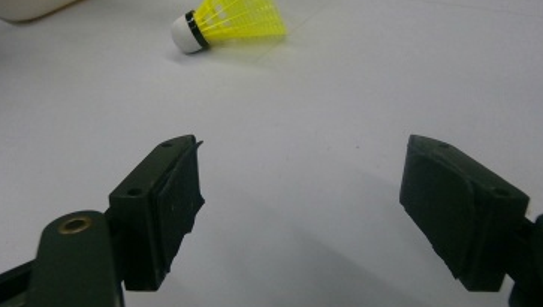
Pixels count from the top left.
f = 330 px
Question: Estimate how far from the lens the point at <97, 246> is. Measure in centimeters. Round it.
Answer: 6 cm

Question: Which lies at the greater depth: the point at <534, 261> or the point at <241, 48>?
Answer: The point at <241, 48>

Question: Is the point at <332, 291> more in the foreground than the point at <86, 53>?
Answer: Yes

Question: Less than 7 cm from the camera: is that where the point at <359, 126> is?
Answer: No

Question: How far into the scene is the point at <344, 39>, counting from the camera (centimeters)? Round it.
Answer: 23 cm

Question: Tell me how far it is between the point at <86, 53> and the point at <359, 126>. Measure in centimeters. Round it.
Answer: 24 cm

